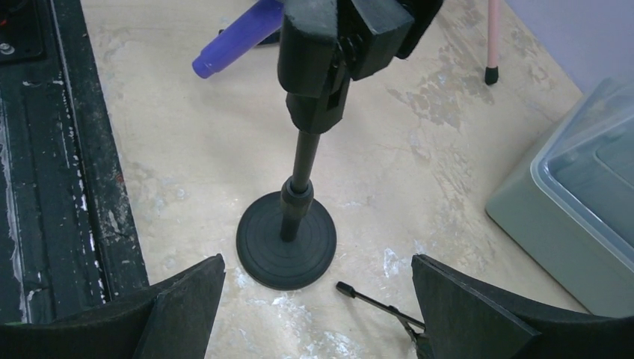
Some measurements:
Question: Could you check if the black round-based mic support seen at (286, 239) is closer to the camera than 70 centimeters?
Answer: Yes

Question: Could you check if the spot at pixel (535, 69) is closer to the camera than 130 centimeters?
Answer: Yes

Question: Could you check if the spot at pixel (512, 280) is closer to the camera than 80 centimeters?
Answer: Yes

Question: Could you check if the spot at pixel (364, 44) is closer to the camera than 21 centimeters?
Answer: Yes

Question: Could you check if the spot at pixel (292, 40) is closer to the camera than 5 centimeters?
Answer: No

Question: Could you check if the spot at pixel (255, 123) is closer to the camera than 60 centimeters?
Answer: Yes

